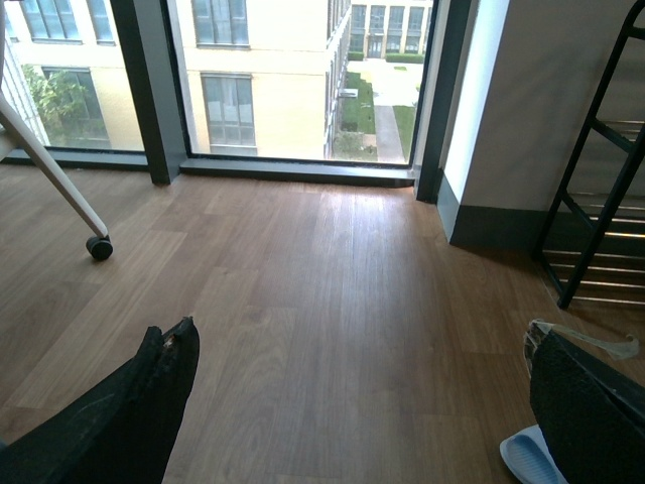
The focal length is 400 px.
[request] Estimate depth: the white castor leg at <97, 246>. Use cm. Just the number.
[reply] 97.1
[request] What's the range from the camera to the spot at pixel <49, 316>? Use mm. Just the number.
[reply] 808
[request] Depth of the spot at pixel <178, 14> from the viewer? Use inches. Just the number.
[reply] 50.1
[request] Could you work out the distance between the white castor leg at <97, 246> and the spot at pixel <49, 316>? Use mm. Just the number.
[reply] 216
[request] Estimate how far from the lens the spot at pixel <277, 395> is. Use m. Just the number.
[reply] 0.658
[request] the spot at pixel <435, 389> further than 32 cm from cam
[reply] yes
